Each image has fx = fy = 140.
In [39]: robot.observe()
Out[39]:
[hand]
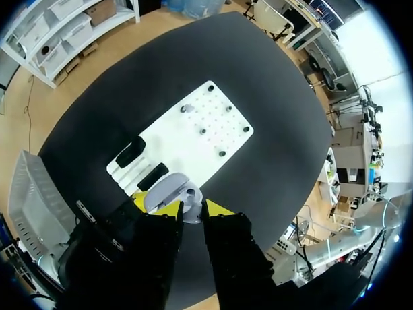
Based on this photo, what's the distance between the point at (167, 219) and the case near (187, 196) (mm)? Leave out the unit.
33
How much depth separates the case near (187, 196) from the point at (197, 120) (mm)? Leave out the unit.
167
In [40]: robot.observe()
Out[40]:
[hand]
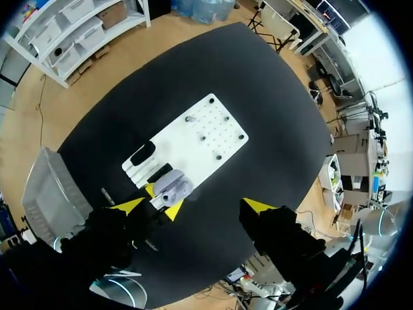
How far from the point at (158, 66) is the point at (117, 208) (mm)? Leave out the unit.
386
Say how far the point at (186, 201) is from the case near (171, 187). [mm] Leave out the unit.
178
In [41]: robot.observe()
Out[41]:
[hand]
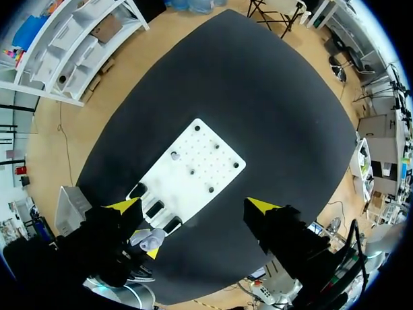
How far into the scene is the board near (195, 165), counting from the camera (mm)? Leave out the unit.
324
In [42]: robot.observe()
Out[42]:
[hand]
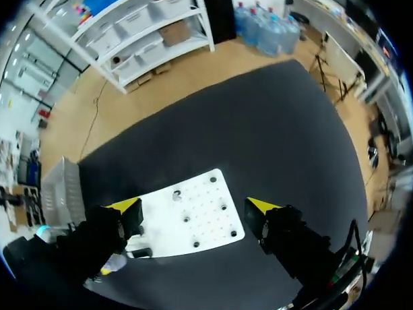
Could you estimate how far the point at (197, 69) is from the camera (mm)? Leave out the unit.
1285
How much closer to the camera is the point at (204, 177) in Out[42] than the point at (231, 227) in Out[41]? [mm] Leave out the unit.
51
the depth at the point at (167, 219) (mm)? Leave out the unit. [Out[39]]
84
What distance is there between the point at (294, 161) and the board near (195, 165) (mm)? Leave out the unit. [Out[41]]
254
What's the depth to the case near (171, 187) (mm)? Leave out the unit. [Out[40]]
173
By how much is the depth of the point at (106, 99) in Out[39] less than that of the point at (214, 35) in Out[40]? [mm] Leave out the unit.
125
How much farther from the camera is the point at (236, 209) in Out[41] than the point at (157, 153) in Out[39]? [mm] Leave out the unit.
74
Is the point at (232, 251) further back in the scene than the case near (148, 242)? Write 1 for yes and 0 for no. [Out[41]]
1
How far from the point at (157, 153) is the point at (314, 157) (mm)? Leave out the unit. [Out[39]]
487
